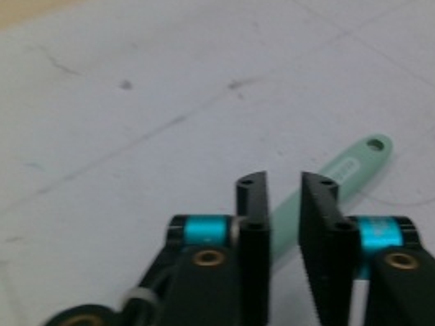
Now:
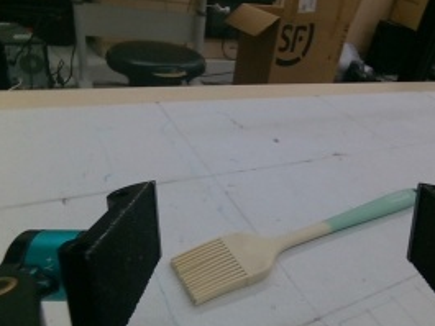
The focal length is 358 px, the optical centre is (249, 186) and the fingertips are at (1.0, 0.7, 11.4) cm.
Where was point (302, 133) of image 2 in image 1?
[179, 52]
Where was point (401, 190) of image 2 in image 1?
[350, 149]
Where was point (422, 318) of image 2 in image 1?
out of view
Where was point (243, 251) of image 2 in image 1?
out of view
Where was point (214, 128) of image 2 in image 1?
[13, 91]
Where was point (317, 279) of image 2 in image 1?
out of view
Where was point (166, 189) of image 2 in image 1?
out of view
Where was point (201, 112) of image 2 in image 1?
out of view
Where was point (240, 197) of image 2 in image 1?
[28, 265]
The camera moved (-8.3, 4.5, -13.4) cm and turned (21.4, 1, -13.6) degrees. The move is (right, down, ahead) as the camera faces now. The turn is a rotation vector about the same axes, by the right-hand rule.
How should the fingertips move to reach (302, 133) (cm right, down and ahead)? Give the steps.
Same point in image 1: (179, 52)
Lens distortion: small
With the camera's turn undone = (179, 52) rotated by (-21.4, -1, 13.6) degrees = (194, 178)
Shift in x = 194 − 302 = -108 px
Pixels from centre = 194 − 249 = -55 px
Depth = (focal length × move right − pixels from centre × move ahead) ÷ shift = (358 × (-8.3) − (-55) × (-13.4)) ÷ (-108) = (-2971.4 − 737) ÷ (-108) = -3708.4 ÷ (-108) = 34.3 cm
Right of the camera = (x − centre x) × depth ÷ focal length = (302 − 249) × 34.3 ÷ 358 = 5.1 cm
Down from the camera = (y − centre y) × depth ÷ focal length = (133 − 186) × 34.3 ÷ 358 = -5.1 cm
Offset = (right, down, depth) − fingertips = (5.1, -5.1, 34.3) − (1.0, 0.7, 11.4) = (4.1, -5.8, 22.9) cm
Would the fingertips close on that exact spot? no
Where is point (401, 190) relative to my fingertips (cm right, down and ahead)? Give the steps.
Same point in image 1: (350, 149)
Lens distortion: small
With the camera's turn undone = (350, 149) rotated by (-21.4, -1, 13.6) degrees = (337, 310)
Shift in y = 310 − 190 = 120 px
Pixels from centre = 310 − 186 = 124 px
Depth = (focal length × move down − pixels from centre × move ahead) ÷ shift = (358 × 4.5 − 124 × (-13.4)) ÷ 120 = (1611 − (-1661.6)) ÷ 120 = 3272.6 ÷ 120 = 27.3 cm
Right of the camera = (x − centre x) × depth ÷ focal length = (401 − 249) × 27.3 ÷ 358 = 11.6 cm
Down from the camera = (y − centre y) × depth ÷ focal length = (190 − 186) × 27.3 ÷ 358 = 0.3 cm
Offset = (right, down, depth) − fingertips = (11.6, 0.3, 27.3) − (1.0, 0.7, 11.4) = (10.6, -0.4, 15.9) cm
Would the fingertips close on that exact spot? no
